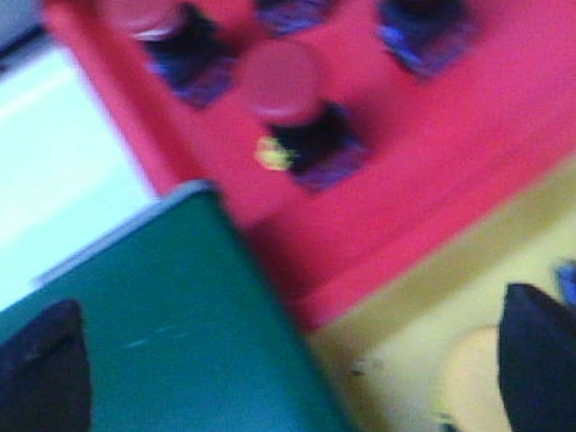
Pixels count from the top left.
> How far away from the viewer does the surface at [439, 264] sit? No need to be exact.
About 30 centimetres.
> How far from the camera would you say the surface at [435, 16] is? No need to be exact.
I'd estimate 31 centimetres.
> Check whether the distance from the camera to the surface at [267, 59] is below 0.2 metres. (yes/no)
no
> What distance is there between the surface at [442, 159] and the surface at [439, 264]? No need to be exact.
Just about 6 centimetres.
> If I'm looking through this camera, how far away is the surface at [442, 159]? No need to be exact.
The depth is 33 centimetres.
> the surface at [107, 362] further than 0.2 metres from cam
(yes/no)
yes
